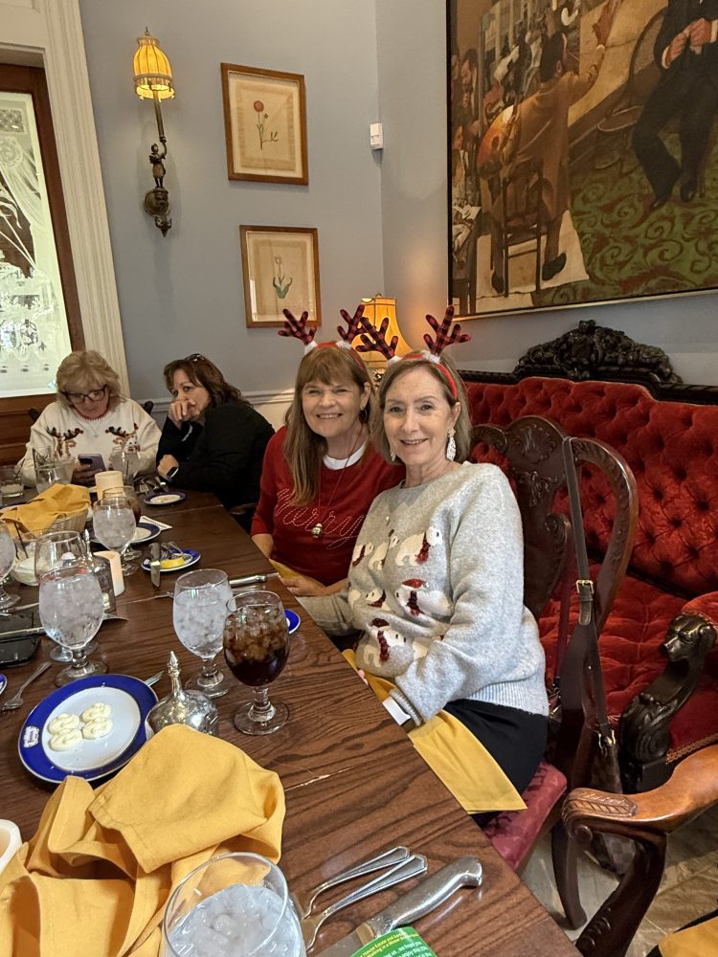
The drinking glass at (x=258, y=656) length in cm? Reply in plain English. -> Somewhere around 16.0 centimeters.
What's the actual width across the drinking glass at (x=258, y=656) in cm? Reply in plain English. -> I'd estimate 7.1 centimeters.
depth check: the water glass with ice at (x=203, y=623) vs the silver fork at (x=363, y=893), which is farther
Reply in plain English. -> It would be the water glass with ice.
